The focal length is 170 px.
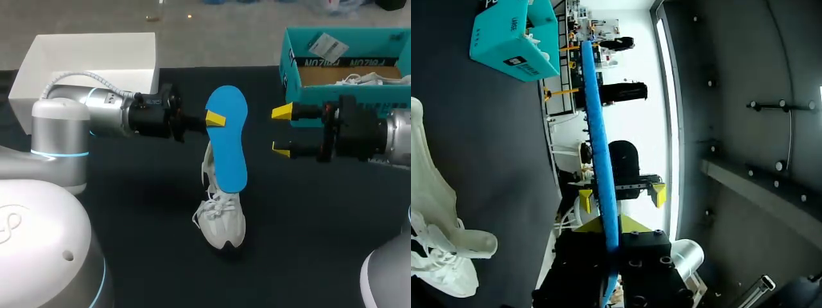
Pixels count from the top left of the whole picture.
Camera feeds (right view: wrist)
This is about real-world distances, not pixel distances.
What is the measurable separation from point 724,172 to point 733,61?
6.096 ft

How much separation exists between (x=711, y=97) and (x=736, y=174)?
1668 mm

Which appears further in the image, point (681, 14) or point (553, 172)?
point (681, 14)

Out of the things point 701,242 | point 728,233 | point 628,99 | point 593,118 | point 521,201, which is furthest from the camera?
point 701,242

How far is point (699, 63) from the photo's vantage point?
8.947 ft

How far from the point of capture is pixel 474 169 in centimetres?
27.5

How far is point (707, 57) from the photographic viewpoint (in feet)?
8.56

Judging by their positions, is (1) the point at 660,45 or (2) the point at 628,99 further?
(1) the point at 660,45

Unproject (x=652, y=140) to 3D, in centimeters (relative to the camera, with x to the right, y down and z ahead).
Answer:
(74.3, -26.2, 343.2)

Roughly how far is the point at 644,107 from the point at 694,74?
1255 mm

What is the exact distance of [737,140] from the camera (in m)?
2.32

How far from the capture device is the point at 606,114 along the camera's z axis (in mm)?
3148

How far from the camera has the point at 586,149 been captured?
2848 millimetres

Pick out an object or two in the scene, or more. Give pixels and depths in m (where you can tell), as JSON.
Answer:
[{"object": "insole", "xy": [600, 146], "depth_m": 0.074}, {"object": "shoe", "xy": [411, 193]}]

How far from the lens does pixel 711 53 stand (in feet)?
7.91

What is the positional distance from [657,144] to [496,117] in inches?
130.33

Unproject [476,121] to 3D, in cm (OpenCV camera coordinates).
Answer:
(-32.9, -7.3, 29.3)

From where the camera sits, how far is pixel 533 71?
0.48 metres
